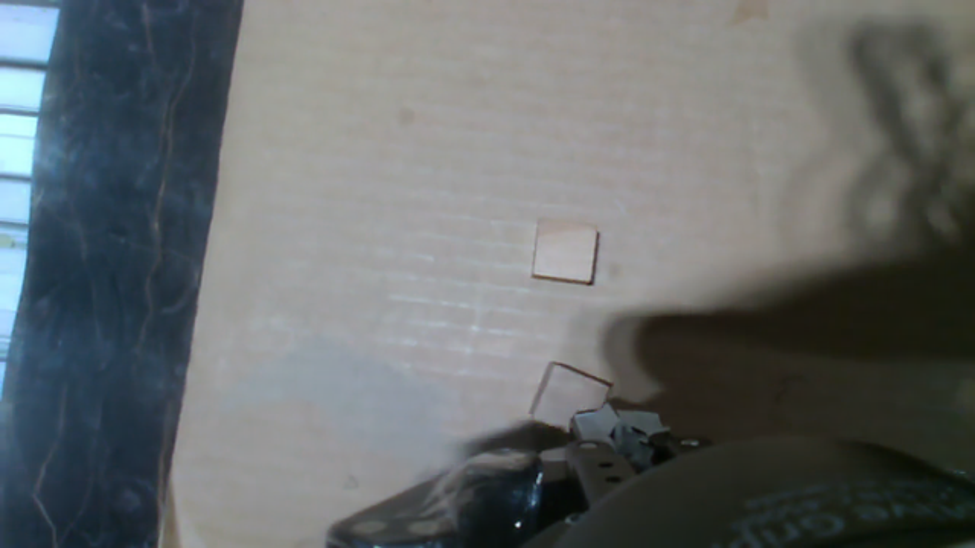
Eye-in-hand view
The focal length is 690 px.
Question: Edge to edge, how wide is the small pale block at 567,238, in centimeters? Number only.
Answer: 2.1

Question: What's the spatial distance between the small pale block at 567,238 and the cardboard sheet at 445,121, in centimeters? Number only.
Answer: 6.6

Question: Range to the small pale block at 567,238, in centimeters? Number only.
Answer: 23.4

